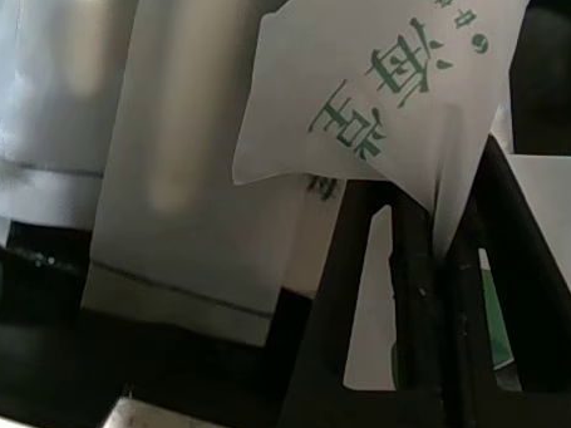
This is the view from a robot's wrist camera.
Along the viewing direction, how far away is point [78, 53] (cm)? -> 15.8 cm
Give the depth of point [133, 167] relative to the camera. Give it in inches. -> 6.7 in
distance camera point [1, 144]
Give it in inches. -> 6.8 in
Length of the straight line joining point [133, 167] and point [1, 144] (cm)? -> 2.8 cm
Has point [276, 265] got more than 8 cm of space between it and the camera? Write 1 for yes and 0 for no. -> 1
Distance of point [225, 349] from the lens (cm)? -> 18.8 cm
